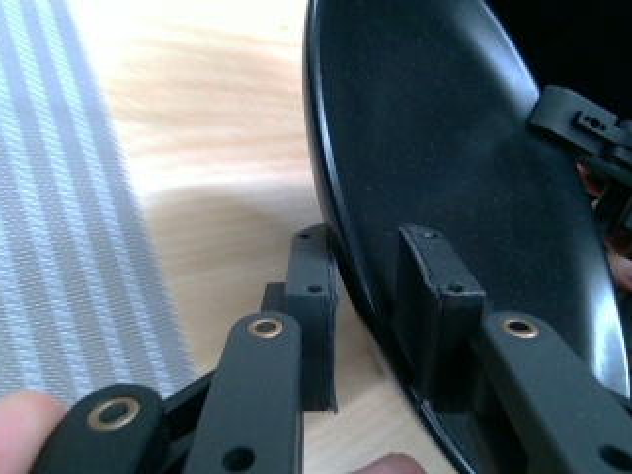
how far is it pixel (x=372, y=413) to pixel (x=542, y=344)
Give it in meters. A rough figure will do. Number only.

0.17

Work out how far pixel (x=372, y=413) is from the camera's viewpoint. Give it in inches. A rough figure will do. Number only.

9

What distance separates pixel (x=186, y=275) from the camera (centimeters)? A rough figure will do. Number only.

19

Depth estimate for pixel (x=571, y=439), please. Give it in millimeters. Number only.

49

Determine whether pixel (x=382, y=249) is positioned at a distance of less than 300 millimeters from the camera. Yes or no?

yes

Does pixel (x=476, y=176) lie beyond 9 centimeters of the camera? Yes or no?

yes

